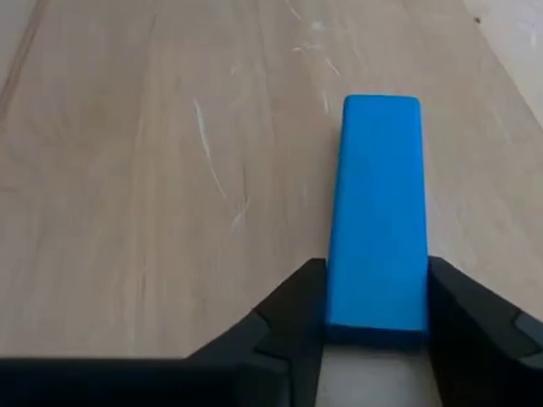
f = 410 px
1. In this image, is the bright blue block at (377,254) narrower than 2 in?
yep
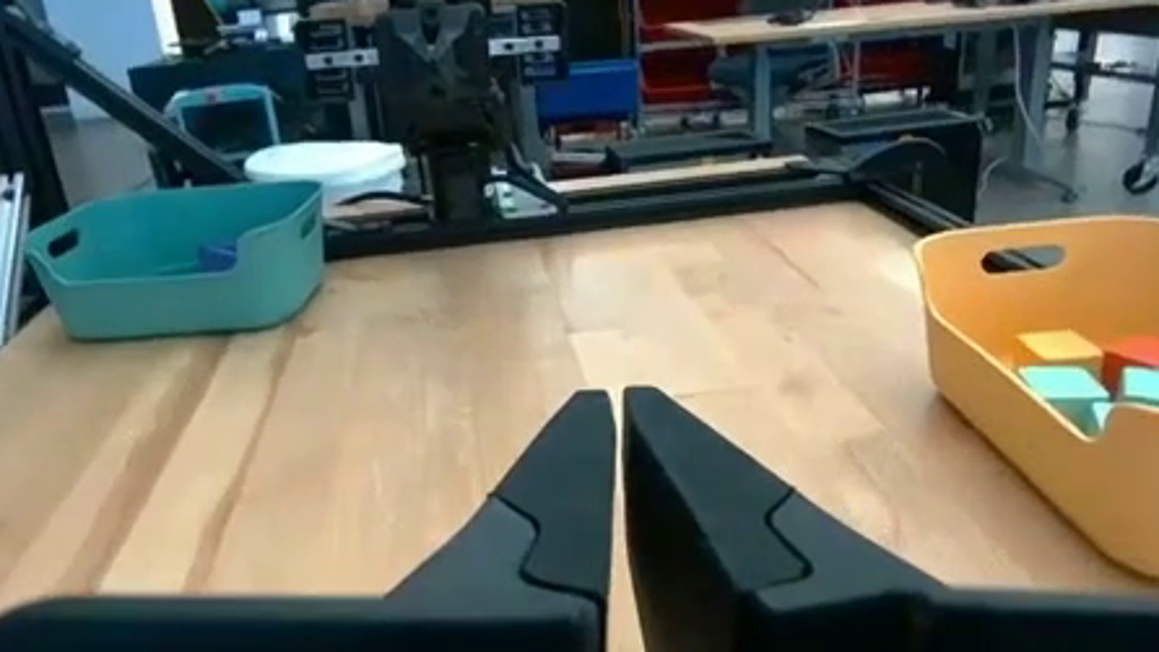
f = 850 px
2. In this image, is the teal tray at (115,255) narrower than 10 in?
yep
